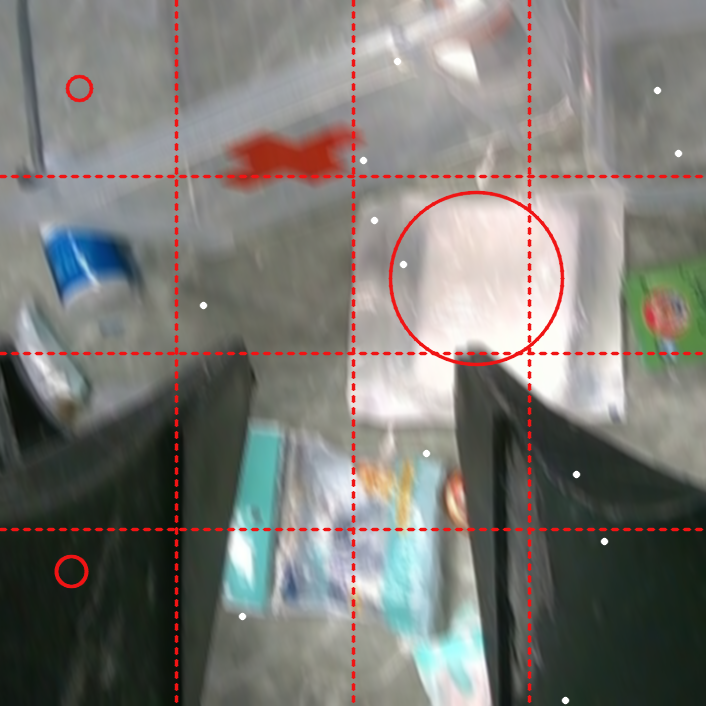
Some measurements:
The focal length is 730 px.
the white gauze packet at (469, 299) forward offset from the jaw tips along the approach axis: 0.090 meters.
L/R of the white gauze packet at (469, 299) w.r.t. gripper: Right.
